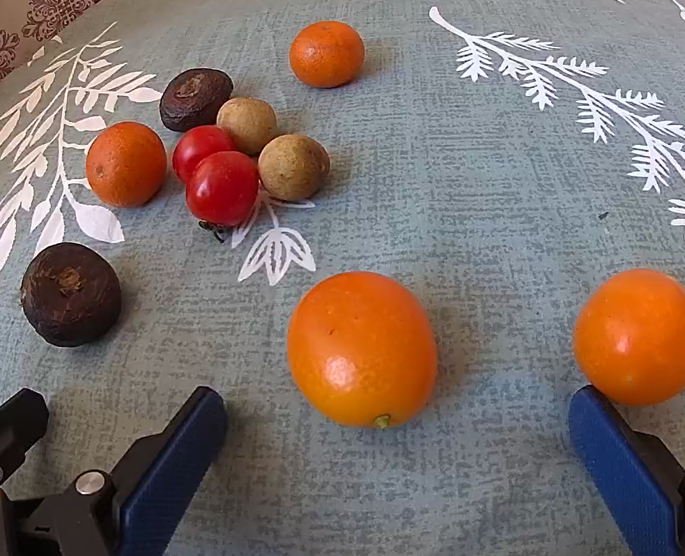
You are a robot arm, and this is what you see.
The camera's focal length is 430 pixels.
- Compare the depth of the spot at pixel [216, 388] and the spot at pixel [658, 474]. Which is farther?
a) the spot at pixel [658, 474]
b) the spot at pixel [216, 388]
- b
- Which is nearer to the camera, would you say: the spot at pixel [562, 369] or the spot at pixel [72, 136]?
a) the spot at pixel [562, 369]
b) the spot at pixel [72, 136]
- a
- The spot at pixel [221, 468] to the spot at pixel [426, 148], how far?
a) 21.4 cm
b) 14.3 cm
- b
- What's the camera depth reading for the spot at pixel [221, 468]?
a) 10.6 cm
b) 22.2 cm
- a
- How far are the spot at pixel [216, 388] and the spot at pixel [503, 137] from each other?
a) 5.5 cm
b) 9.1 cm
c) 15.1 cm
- c
